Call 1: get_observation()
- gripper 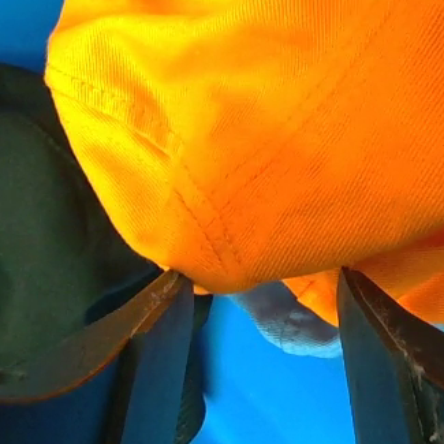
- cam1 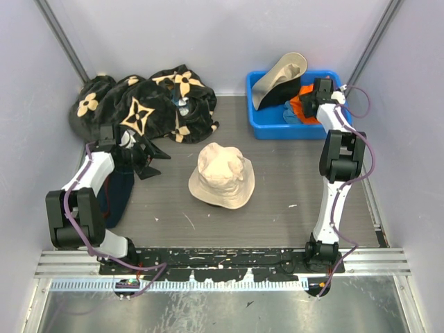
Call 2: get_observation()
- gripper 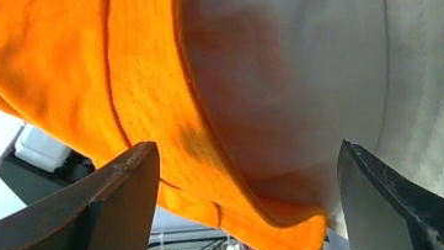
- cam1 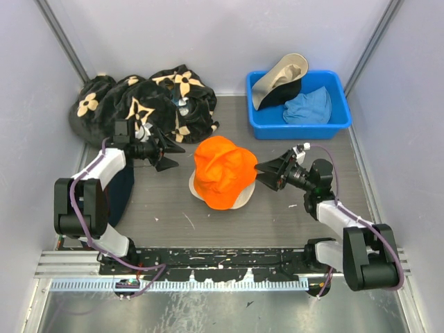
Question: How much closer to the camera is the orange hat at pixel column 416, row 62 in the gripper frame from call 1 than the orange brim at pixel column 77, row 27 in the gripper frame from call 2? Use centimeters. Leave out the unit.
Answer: 6.8

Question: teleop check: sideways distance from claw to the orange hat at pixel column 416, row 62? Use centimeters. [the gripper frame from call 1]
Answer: 3.4 to the right

